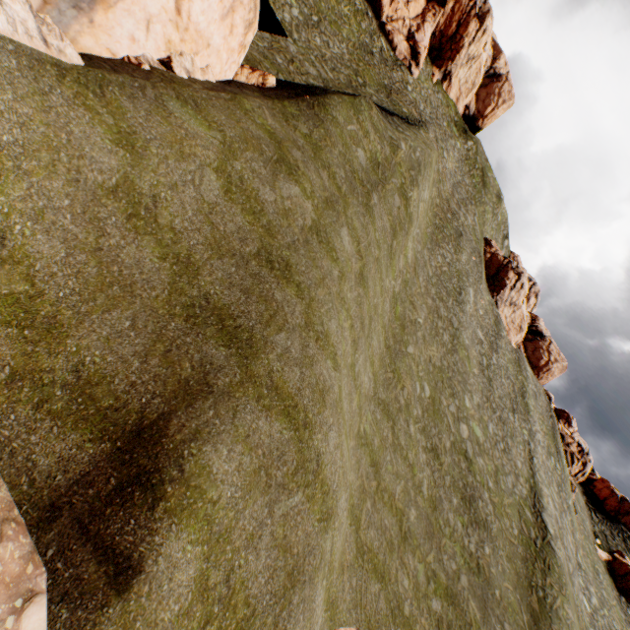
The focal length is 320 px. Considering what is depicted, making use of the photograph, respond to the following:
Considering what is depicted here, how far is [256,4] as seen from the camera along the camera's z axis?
598 inches

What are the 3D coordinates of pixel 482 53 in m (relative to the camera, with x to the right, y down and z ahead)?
(27.84, -43.35, 52.25)

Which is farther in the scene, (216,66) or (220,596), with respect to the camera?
(216,66)

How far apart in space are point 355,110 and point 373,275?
11292mm

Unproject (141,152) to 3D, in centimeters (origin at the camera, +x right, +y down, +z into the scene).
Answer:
(-481, -451, 872)

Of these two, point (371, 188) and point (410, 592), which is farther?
point (371, 188)

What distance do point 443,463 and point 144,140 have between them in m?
24.6

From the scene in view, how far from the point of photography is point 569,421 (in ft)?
171

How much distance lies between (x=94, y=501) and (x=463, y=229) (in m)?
47.5

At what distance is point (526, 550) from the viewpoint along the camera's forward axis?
24781 millimetres

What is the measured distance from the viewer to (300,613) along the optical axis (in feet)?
28.9

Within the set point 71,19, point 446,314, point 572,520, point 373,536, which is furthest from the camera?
point 572,520

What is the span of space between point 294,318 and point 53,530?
763cm

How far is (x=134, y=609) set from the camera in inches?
229

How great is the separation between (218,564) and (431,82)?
6312 cm

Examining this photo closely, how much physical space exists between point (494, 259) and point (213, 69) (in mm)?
49279

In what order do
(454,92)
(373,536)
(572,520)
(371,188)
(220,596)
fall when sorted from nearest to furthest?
1. (220,596)
2. (373,536)
3. (371,188)
4. (572,520)
5. (454,92)

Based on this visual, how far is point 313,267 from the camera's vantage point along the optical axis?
501 inches

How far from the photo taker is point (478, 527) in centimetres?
2189

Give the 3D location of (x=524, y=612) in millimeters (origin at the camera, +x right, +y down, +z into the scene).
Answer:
(13862, 19733, 20875)

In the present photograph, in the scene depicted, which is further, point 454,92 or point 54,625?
point 454,92

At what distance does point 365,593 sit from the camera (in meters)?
12.9

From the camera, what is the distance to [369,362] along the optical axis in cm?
1758
